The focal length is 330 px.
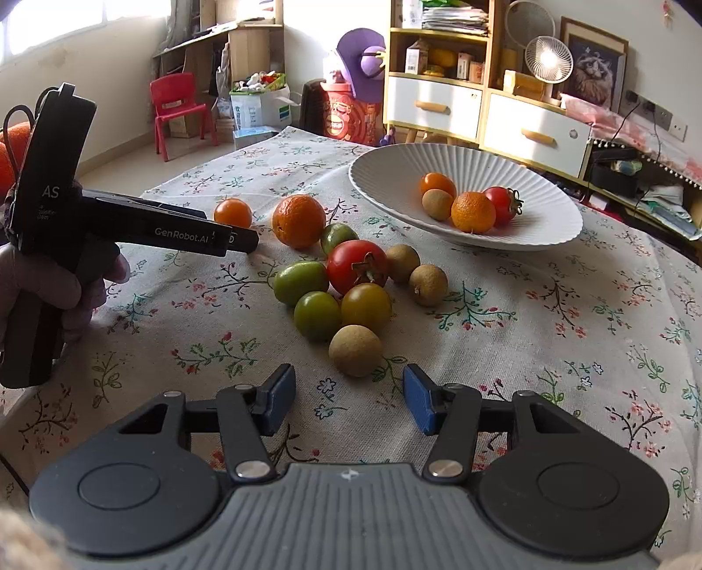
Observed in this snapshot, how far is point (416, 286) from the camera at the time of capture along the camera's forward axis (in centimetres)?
19.3

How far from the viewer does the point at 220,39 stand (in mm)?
1257

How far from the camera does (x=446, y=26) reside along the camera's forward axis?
0.76 meters

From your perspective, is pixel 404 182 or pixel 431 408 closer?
pixel 431 408

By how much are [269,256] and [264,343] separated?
8.4 centimetres

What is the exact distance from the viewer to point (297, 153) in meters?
0.42

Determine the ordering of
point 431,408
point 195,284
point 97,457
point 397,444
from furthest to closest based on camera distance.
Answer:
point 195,284, point 397,444, point 431,408, point 97,457

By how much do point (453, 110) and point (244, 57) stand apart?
1.17 metres

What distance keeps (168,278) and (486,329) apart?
224 millimetres

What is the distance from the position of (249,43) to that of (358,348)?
6.139 feet

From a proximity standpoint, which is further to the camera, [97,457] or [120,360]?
[120,360]

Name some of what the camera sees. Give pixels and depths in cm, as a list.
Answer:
- orange tomato (232, 214): 25.1 cm
- brown longan (356, 351): 15.3 cm
- red tomato (356, 267): 18.3 cm
- white ribbed bowl (545, 220): 23.9 cm

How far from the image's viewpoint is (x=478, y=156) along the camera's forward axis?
12.54 inches

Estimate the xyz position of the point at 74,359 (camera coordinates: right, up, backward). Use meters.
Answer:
(-0.180, -0.040, -0.155)

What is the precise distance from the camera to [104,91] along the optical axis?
4.553 feet

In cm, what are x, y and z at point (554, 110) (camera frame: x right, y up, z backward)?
(65.1, 59.3, -75.3)

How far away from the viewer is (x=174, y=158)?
1507mm

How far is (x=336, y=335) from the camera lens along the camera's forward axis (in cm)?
16.1
